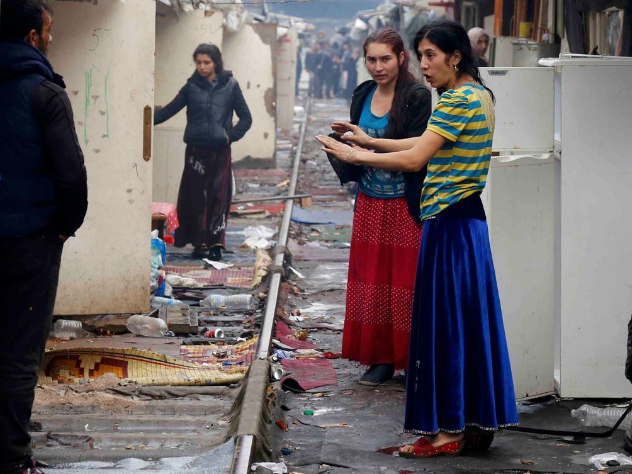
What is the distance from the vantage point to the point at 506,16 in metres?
17.0

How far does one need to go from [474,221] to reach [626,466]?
1.45m

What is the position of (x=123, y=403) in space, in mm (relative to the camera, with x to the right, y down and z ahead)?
(-1109, 961, 7284)

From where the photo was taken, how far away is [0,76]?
5.34 meters

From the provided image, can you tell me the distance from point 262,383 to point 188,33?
780 cm

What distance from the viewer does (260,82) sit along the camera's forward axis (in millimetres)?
21029

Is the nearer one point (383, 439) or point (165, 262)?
point (383, 439)

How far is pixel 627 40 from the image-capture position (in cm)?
861

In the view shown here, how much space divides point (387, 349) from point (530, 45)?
5450 mm

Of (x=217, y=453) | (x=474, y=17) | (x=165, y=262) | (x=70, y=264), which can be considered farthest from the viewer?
(x=474, y=17)

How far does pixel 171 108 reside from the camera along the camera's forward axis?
12.4m

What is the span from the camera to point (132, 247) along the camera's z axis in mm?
9581

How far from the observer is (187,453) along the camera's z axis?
6.29m

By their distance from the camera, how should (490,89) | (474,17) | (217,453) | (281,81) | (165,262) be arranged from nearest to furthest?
(217,453), (490,89), (165,262), (474,17), (281,81)

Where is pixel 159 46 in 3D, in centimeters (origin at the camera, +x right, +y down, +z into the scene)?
(-182, -221, 1444)

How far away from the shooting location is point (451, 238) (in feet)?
20.2

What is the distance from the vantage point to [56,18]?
30.9ft

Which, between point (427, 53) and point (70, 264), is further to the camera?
point (70, 264)

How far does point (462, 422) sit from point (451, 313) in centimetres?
55

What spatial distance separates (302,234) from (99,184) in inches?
225

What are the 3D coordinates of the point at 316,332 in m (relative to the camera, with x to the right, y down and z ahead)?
(0.00, 0.75, 9.90)

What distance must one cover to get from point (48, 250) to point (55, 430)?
161cm
